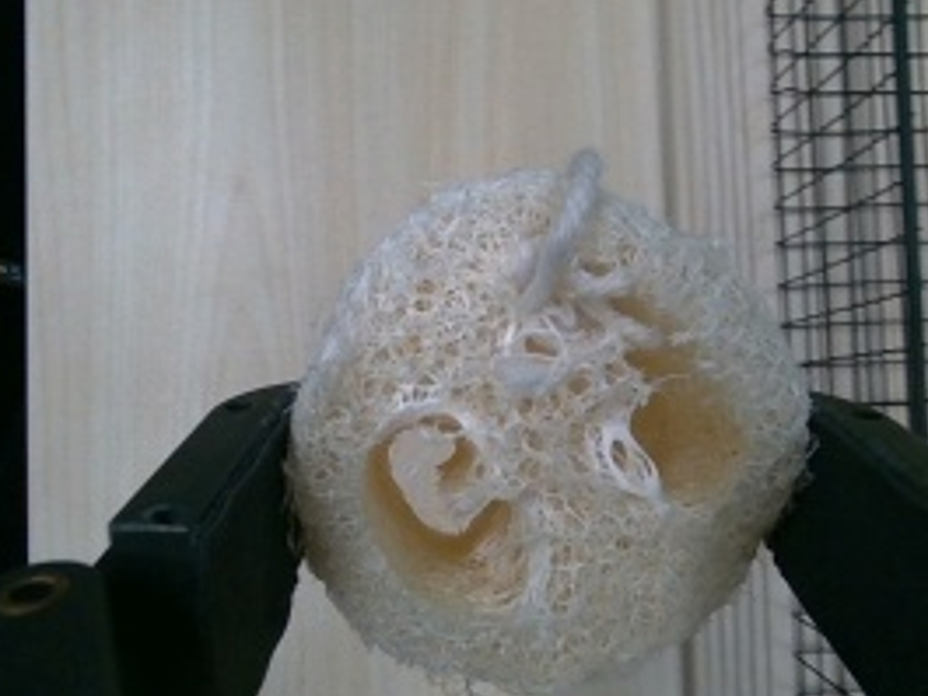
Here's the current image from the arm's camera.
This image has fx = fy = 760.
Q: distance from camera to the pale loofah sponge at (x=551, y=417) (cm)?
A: approx. 7 centimetres
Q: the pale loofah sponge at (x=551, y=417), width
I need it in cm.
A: approx. 5 centimetres
